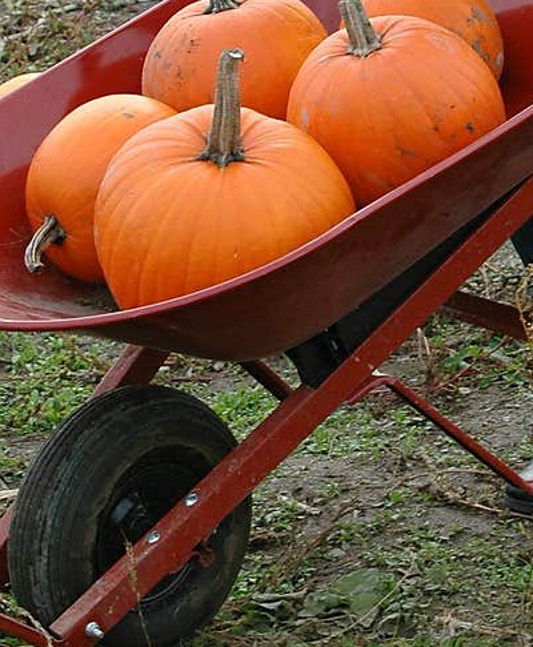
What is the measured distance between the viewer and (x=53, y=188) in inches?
108

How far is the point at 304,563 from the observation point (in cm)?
335

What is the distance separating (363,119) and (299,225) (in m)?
0.22

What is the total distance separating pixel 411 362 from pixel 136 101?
4.81 ft

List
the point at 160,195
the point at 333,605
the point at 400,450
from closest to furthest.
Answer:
the point at 160,195 < the point at 333,605 < the point at 400,450

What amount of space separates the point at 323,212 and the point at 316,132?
18cm

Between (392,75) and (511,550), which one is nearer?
(392,75)

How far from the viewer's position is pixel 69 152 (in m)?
2.74

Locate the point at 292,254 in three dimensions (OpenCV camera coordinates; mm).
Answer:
(35, -91, 2372)

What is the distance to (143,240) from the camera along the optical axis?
2.54m

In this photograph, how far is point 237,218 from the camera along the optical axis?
2500 mm

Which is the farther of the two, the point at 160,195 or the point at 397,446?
the point at 397,446

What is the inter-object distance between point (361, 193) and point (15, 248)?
0.58m

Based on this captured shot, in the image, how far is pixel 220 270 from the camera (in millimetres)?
2511

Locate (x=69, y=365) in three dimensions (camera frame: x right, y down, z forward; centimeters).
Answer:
(-46, 10, 420)

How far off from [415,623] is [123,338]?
83 centimetres

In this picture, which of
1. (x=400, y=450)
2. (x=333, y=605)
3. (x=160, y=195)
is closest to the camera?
(x=160, y=195)

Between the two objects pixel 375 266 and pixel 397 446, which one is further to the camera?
pixel 397 446

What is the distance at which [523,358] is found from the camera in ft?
13.2

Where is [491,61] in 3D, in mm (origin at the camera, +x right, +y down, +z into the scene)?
(364, -424, 2880)

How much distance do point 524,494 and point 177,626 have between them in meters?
0.76

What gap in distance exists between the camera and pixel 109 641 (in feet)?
9.49

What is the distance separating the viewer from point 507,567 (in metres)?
3.24
